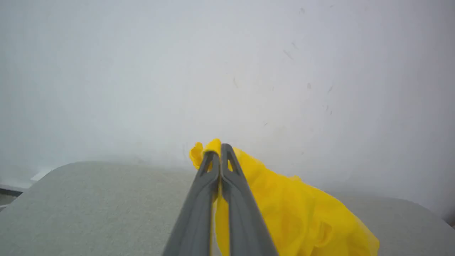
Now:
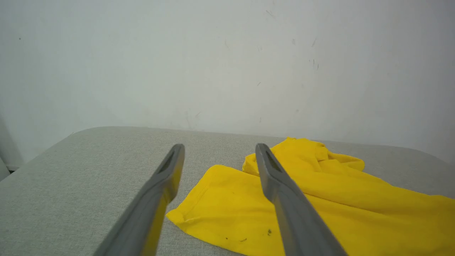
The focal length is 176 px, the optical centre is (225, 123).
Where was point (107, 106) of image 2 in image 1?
[95, 134]
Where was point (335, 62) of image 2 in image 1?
[349, 110]
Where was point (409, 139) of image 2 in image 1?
[410, 185]
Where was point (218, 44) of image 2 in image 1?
[225, 81]
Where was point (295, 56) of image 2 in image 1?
[308, 100]
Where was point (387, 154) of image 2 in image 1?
[396, 221]
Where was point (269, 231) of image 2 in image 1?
out of view
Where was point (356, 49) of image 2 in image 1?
[373, 98]
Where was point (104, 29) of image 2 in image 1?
[96, 53]
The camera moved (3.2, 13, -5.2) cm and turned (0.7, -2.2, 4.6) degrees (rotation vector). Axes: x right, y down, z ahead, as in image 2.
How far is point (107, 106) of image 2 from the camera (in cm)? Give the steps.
Match in image 1: (95, 134)
Lens distortion: small
Without the rotation = (95, 134) rotated by (-0.7, 2.2, -4.6) degrees = (106, 146)
Disparity in y = 146 - 106 = 40 px
Pixels from centre = 146 - 123 = 23 px
Depth = (focal length × move down - pixels from centre × move ahead) / disparity = (176 × 13 - 23 × (-5.2)) / 40 = (2288 - (-119.6)) / 40 = 2407.6 / 40 = 60.2 cm
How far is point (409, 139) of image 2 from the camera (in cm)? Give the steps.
Match in image 1: (410, 185)
Lens distortion: too large to triangulate
Depth by eye ≈ 67.8 cm
